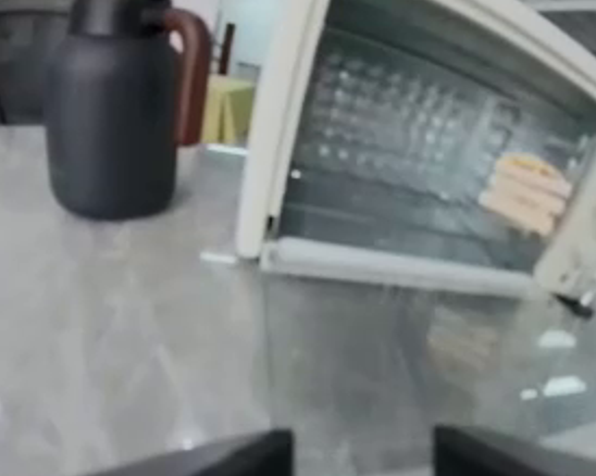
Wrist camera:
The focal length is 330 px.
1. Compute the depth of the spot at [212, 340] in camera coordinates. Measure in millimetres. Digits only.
214
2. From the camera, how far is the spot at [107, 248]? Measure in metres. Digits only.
0.280
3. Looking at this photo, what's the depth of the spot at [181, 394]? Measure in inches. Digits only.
6.8
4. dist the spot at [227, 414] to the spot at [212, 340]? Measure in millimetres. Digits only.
57
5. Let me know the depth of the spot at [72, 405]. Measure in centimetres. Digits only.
15.2
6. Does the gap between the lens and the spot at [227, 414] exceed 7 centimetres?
yes
